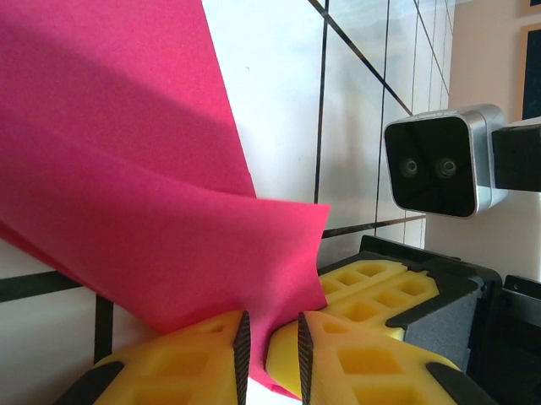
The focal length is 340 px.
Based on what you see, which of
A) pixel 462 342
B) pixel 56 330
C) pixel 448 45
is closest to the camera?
pixel 56 330

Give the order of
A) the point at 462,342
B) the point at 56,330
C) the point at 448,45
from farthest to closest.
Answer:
1. the point at 448,45
2. the point at 462,342
3. the point at 56,330

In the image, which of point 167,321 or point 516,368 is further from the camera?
point 516,368

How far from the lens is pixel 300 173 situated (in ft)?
0.455

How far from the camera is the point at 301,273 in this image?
10.5 centimetres

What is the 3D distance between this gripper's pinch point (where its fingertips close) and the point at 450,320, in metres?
0.059

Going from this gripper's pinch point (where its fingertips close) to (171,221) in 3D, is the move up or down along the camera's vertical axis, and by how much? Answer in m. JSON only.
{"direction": "up", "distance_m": 0.031}

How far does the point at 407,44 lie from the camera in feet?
0.938

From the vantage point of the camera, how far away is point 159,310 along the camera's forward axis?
0.244ft

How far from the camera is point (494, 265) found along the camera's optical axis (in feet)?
0.460

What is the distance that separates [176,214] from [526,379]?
0.132 metres

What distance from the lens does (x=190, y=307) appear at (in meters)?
0.079

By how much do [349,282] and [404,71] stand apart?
0.224 meters

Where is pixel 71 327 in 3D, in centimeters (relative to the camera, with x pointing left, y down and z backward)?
(3.8, 2.4, -6.4)

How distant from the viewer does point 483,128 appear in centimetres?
12.3

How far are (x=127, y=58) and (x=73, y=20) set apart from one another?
0.035 feet

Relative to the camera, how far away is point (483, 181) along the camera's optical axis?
0.417 ft

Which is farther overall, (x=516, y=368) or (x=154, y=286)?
(x=516, y=368)

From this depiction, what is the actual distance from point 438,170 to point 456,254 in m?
0.044

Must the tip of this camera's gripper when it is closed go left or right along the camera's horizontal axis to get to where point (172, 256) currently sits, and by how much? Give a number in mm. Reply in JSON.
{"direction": "left", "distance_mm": 22}

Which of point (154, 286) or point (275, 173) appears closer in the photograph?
point (154, 286)

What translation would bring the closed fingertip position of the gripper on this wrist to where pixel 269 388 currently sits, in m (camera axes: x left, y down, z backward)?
(0.001, 0.030, -0.022)

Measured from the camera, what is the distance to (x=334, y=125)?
0.539ft

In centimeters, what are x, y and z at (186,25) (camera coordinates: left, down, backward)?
(1.9, -4.2, -7.8)

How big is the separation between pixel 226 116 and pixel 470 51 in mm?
686

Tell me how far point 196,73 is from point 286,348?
0.082 meters

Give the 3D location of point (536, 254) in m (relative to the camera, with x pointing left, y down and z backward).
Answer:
(-0.103, 0.019, -0.128)
